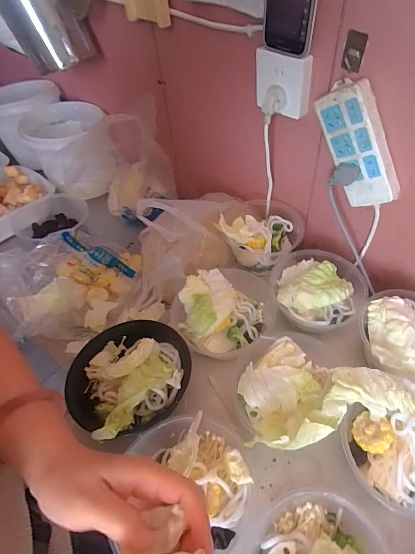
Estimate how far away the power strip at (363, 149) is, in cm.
52.7
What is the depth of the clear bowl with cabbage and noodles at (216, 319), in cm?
58.3
